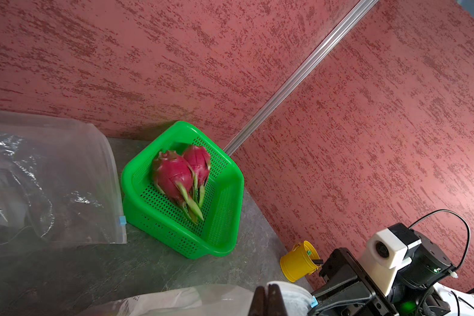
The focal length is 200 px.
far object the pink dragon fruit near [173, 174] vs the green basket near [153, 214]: The pink dragon fruit
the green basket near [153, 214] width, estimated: 27.0 centimetres
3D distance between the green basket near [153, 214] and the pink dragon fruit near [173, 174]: 13.9 centimetres
